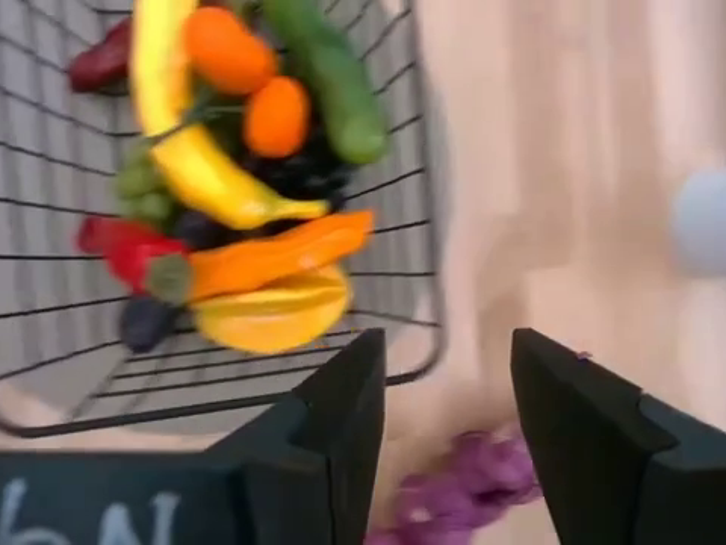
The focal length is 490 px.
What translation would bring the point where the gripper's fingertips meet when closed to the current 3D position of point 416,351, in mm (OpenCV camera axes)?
(25, 46, 285)

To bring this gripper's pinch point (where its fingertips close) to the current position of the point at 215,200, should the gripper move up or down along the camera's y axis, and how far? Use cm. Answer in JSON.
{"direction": "up", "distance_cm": 5.8}

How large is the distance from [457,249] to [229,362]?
0.656 feet

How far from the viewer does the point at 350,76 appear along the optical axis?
0.29 m

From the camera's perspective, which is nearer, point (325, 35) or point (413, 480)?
point (325, 35)

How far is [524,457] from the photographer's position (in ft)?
1.16

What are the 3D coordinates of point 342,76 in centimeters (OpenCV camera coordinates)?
(-1.2, -11.6, 28.9)

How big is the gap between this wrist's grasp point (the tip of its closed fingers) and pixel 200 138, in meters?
0.22

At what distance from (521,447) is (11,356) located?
14.61 inches

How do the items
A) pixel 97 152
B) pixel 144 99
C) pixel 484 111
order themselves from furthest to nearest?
pixel 484 111
pixel 97 152
pixel 144 99

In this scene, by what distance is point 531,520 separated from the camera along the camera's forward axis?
1.342 ft

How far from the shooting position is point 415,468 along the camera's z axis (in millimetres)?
393

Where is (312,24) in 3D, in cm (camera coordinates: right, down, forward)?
(-3.2, -15.7, 31.0)

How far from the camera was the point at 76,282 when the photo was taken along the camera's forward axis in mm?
355

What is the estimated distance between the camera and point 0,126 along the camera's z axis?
352mm

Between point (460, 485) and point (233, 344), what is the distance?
201mm

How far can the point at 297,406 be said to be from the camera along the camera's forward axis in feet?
0.23

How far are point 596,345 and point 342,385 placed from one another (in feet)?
1.33

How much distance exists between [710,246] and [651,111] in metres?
0.13

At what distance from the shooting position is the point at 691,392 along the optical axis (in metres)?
0.43

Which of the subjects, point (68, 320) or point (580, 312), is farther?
point (580, 312)

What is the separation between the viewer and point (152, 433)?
0.36 m

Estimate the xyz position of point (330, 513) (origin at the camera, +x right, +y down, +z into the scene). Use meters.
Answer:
(-0.004, 0.034, 0.069)

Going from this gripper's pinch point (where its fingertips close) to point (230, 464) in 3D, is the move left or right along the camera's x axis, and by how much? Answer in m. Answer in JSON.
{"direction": "left", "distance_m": 0.028}

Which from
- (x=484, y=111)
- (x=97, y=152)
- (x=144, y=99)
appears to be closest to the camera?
(x=144, y=99)

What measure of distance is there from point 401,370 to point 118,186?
0.793 feet
